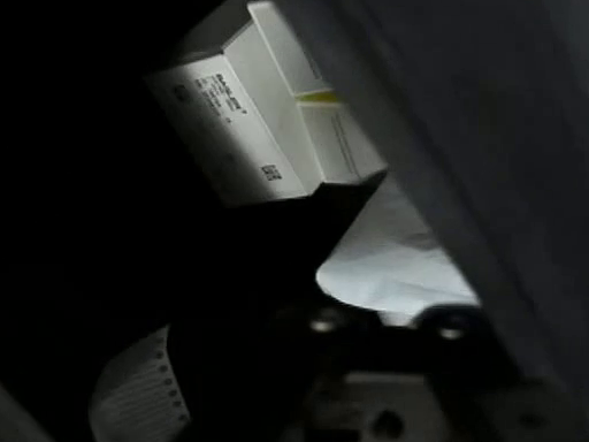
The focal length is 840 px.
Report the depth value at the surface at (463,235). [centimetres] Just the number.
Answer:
12.4
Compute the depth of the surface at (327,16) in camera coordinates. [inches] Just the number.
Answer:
4.3
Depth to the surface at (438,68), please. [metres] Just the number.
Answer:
0.124
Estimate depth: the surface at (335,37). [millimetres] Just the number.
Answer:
111
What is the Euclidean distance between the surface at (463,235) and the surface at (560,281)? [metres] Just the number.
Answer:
0.022
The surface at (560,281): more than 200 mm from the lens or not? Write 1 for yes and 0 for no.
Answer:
0
